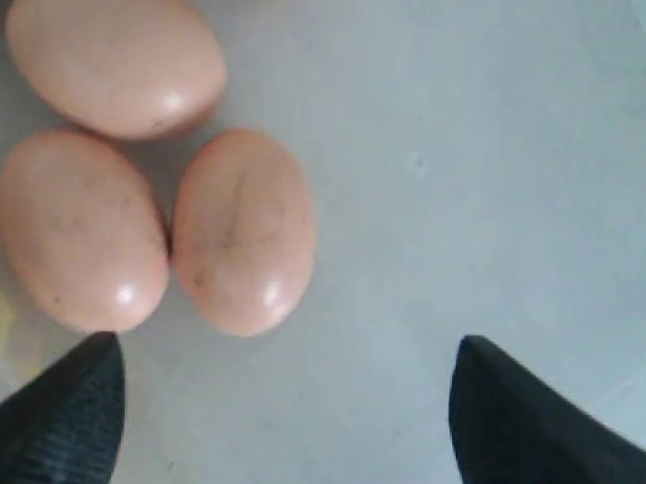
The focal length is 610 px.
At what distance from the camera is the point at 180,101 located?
6.07 inches

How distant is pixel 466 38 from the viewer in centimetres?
20.8

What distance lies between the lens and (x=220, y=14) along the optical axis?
0.621 ft

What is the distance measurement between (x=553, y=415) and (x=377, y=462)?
0.140m

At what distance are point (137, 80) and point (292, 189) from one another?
4.9cm

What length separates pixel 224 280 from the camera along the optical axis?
0.158m

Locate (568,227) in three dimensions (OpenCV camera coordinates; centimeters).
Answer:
(8.8, -0.5, 22.5)

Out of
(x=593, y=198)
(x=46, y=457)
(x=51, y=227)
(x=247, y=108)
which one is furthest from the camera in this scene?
(x=593, y=198)

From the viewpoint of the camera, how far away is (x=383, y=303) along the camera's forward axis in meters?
0.214

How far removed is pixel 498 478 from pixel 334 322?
11.2 cm

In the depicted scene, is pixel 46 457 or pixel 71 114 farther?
pixel 71 114

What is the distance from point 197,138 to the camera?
0.192 metres

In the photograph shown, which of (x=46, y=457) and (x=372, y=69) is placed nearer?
(x=46, y=457)

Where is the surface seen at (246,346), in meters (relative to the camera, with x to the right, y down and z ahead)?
(-0.026, 0.035, 0.206)

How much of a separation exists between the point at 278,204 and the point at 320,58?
6.2cm

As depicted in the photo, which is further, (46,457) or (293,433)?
(293,433)

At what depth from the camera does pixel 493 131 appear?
8.45 inches

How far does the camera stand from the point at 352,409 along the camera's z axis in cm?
21.6

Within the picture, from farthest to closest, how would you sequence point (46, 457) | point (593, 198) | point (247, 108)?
point (593, 198) → point (247, 108) → point (46, 457)

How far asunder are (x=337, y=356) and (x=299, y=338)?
0.59 inches

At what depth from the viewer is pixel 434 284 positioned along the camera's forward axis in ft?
0.711

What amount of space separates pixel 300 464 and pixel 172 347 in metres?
0.061

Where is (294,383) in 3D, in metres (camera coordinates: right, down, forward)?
(-0.010, 0.048, 0.210)
